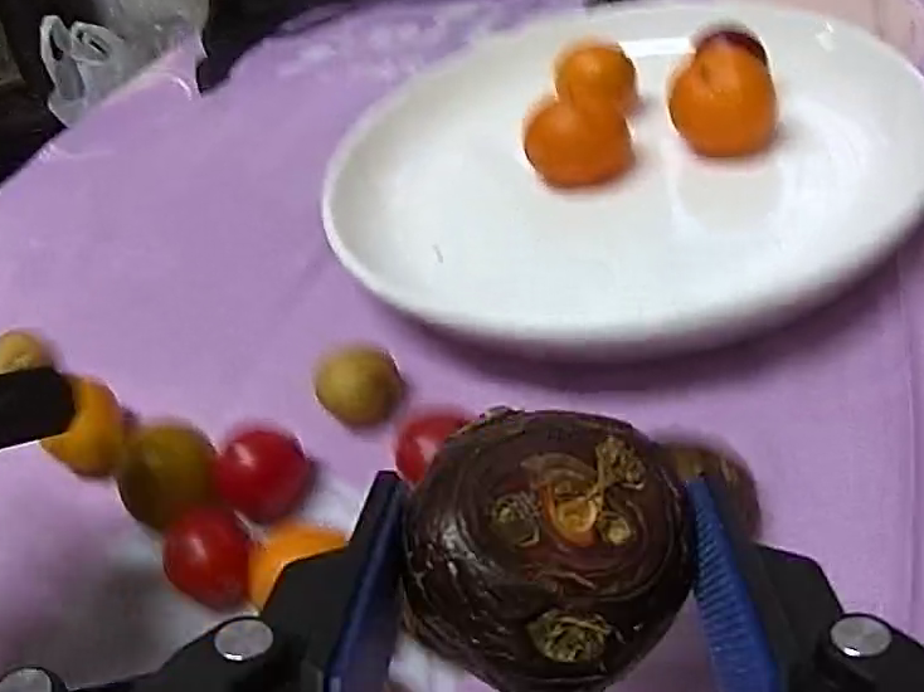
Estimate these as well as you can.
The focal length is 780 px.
- How far does the orange fruit @ x=575, y=141 lie from the point of view of this shot? Don't use digits.
- thirty-one centimetres
- How far does the white oval plate lie from the point of view of this shot? Don't use digits.
- twenty-eight centimetres
- How broad is the orange fruit @ x=575, y=141? Don't use digits.
- four centimetres
